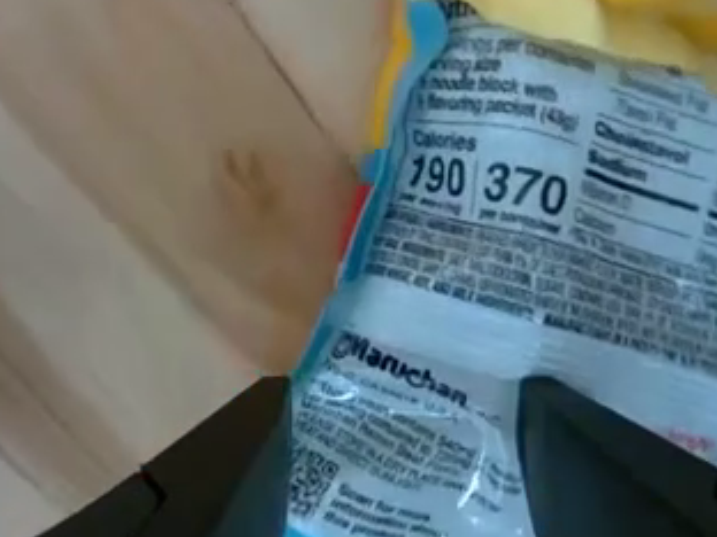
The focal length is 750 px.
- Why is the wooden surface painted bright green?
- It's not green; it's light brown.
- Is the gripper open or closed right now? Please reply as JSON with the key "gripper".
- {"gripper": "open"}
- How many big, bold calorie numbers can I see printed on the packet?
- There are two big calorie numbers, 190 and 370.
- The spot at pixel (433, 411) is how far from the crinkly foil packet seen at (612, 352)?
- about 2.7 cm
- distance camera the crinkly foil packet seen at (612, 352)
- about 10.9 cm
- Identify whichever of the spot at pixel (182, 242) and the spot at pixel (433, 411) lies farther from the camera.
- the spot at pixel (182, 242)
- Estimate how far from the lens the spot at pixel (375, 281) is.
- about 10.9 cm
